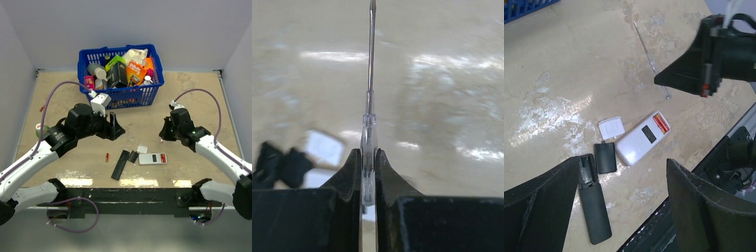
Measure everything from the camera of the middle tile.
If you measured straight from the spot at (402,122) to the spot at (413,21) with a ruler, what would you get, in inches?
Straight line: 4.1 inches.
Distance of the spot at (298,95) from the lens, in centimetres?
Roughly 25.8 centimetres.
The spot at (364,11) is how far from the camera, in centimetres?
Estimated at 21.9 centimetres.
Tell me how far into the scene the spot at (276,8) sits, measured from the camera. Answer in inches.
It's 9.6 inches away.
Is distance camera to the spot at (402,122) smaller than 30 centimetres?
yes
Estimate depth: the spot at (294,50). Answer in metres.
The spot at (294,50) sits about 0.248 metres away.
